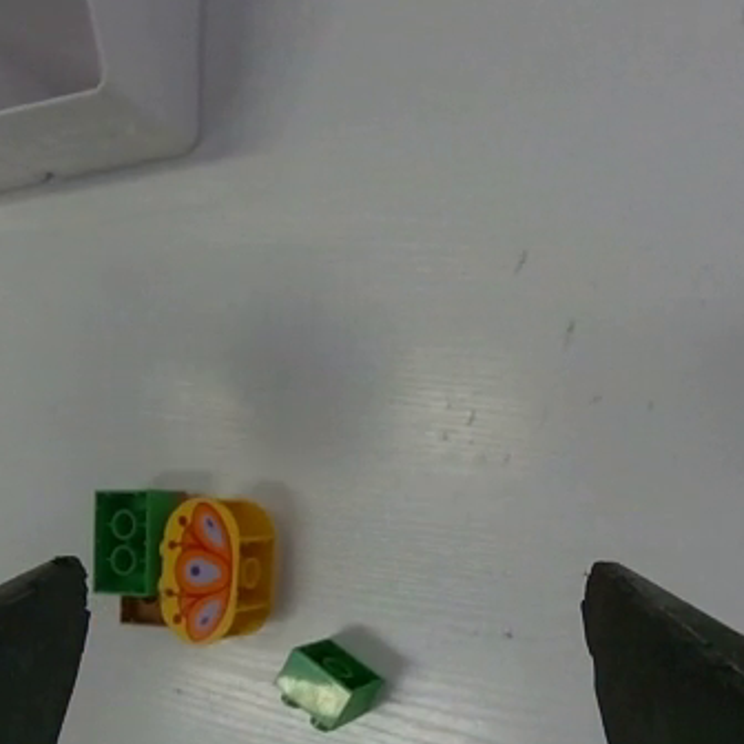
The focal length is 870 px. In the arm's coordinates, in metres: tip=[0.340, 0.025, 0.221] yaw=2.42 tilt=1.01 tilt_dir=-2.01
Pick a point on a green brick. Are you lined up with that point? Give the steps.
Green brick: pixel (331, 680)
Going straight down, the gripper lands at: (577, 556)
Gap right in the image: about -0.092 m
Gap up in the image: about -0.049 m
Image right, in the arm's axes = (cos(yaw), sin(yaw)) = (cos(2.42), sin(2.42)) = (-0.751, 0.661)
Image up, in the arm's axes = (-sin(yaw), cos(yaw)) = (-0.661, -0.751)
Move = gap right * image right + gap up * image up = -0.092 * (-0.751, 0.661) + (-0.049) * (-0.661, -0.751) = (0.101, -0.024) m
New position = tip + move = (0.340, 0.025) + (0.101, -0.024) = (0.441, 0.001) m
Distance to move = sqrt(0.101^2 + (-0.024)^2) = 0.104 m
Lined up (within 0.02 m)? 0.104 >= 0.02, so no
